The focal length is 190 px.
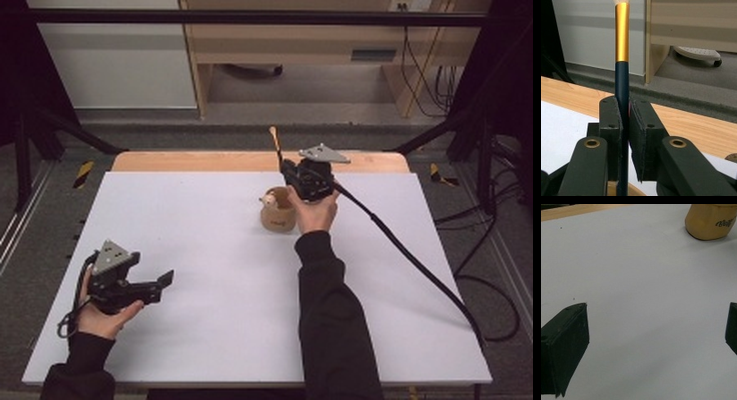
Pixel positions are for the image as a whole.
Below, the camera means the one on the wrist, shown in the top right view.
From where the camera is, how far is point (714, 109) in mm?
1302

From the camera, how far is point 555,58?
156.9cm

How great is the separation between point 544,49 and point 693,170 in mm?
1537

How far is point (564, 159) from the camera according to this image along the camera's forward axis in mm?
246

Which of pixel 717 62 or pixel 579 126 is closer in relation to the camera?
pixel 579 126

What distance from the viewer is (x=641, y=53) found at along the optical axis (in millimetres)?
1357

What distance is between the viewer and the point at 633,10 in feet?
3.998

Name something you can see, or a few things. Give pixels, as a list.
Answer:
- brush (621,39)

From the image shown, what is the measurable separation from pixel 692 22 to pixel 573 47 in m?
0.922

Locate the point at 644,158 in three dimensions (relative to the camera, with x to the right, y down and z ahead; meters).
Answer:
(0.002, 0.025, 0.080)

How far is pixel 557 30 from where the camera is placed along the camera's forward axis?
1516 millimetres

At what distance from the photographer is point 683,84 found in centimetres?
152.6

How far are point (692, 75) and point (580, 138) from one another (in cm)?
145.7

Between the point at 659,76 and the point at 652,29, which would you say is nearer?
the point at 652,29

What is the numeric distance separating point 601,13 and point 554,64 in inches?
20.38

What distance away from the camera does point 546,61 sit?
138.9 centimetres

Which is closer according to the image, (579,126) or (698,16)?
(579,126)

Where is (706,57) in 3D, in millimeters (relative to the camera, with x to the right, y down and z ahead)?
(518, -312, 1624)
